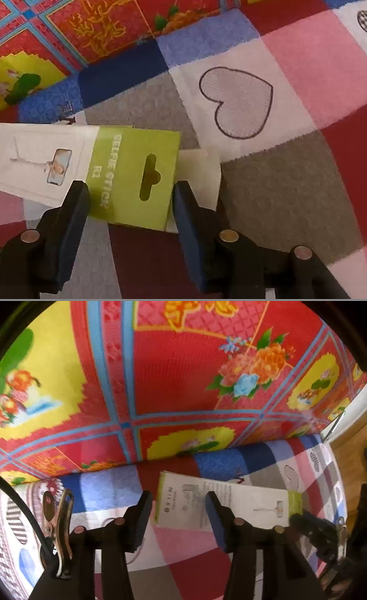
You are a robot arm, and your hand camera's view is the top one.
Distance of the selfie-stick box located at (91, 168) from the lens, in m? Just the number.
0.130

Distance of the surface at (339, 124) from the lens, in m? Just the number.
0.142

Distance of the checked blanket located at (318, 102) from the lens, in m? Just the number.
0.149

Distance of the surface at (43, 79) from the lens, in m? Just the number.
0.207

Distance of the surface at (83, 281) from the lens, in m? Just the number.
0.147

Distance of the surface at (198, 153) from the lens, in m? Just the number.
0.138

